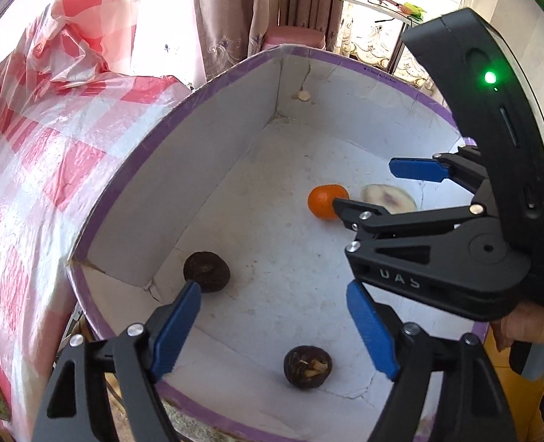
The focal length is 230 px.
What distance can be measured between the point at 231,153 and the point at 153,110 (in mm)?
109

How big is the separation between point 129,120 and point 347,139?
0.262m

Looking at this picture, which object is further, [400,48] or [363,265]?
[400,48]

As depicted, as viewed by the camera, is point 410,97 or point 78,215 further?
point 410,97

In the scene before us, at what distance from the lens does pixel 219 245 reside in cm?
21.9

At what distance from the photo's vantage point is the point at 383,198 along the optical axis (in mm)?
218

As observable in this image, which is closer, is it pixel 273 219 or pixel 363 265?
pixel 363 265

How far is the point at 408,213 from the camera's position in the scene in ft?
0.324

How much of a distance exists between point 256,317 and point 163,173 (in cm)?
14.4

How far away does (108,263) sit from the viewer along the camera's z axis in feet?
0.434

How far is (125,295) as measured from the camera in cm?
13.9

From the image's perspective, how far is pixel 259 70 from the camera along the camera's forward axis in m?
0.201

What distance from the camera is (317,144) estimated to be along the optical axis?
0.283 m

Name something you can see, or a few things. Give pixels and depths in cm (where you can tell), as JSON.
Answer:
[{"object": "dark brown fruit", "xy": [307, 366], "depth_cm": 14.9}, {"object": "red-and-white checked plastic cloth", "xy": [34, 147]}, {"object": "yellow fruit", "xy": [387, 200], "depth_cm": 21.7}]

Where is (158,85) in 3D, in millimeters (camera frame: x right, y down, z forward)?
(-103, -122, 162)

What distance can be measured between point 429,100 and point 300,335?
281 millimetres

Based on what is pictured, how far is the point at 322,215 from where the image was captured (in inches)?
8.43

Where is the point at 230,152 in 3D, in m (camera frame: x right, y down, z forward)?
(-0.046, -0.076, 0.241)
